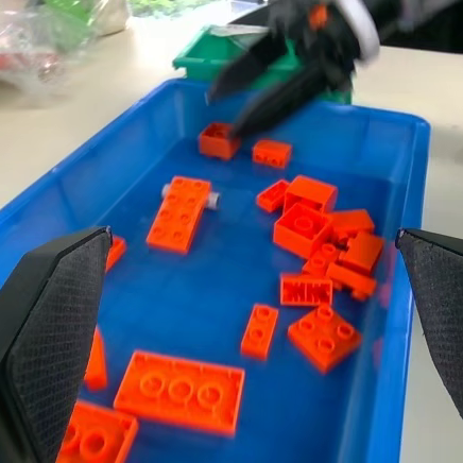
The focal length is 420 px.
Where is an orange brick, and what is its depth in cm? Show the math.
Pixel: (185, 393)
Edges: (123, 382), (239, 403)
Size in the image = √((239 − 123)² + (403 − 382)²) = 118 px
True size ≈ 5.7 cm
Depth = focal length × true size ÷ size in the image = 420 × 5.7 ÷ 118 = 20.3 cm
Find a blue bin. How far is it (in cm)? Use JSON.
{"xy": [182, 306], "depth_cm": 25.3}
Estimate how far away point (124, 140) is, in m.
0.33
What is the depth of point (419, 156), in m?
0.28
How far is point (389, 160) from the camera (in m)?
0.34
